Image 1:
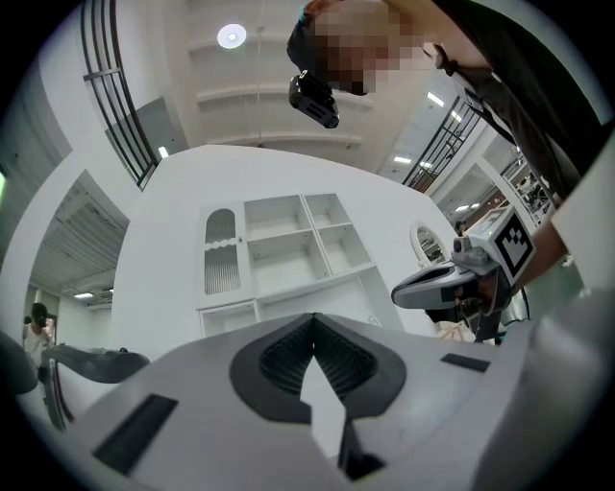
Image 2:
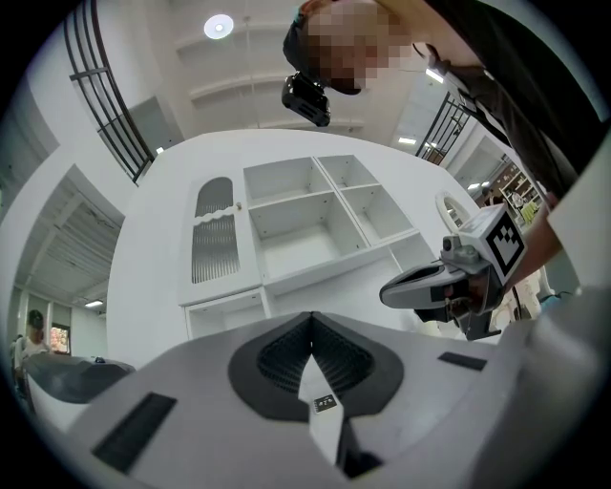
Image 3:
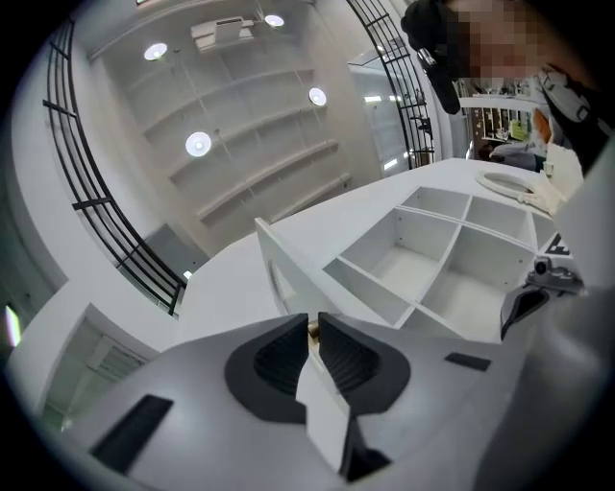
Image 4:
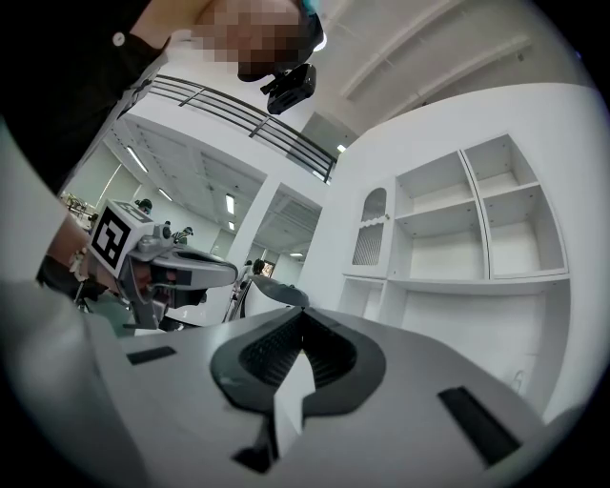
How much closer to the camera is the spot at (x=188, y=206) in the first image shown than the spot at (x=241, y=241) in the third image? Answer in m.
0.76
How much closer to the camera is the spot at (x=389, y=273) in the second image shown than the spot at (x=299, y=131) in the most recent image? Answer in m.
1.96
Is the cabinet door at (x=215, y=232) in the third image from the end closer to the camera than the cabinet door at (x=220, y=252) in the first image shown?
Yes.
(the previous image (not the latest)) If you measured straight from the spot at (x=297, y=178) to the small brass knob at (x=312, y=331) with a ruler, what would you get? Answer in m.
4.65
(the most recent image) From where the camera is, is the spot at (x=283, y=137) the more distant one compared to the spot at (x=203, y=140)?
Yes.
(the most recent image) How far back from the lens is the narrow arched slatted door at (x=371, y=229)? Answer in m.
0.80
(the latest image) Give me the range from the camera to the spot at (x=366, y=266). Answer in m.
0.71
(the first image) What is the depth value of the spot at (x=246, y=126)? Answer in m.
3.13
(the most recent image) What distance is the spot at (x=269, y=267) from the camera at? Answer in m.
5.81
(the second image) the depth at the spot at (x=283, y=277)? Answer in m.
0.44
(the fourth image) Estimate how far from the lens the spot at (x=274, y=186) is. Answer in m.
1.92
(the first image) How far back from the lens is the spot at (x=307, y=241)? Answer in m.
0.97
